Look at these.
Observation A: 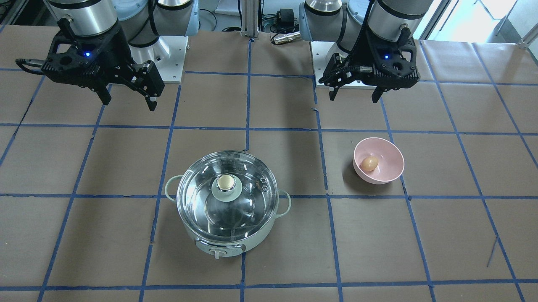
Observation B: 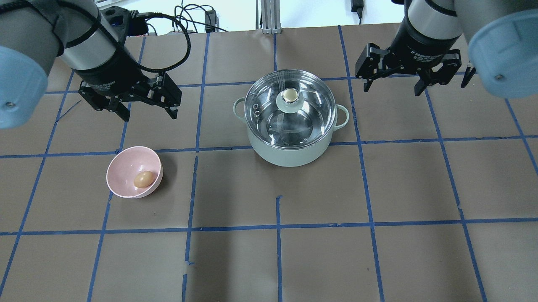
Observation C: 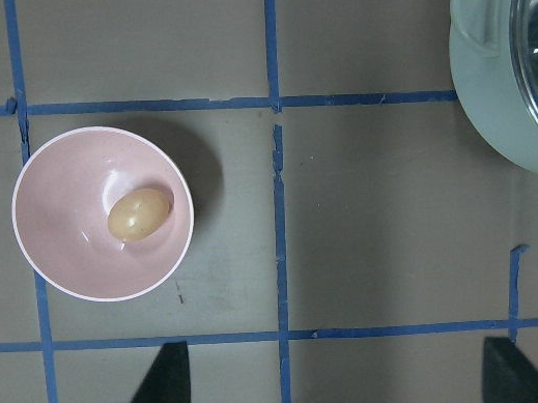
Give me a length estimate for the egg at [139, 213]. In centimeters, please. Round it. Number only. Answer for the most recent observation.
6

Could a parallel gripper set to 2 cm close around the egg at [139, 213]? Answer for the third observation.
Nope.

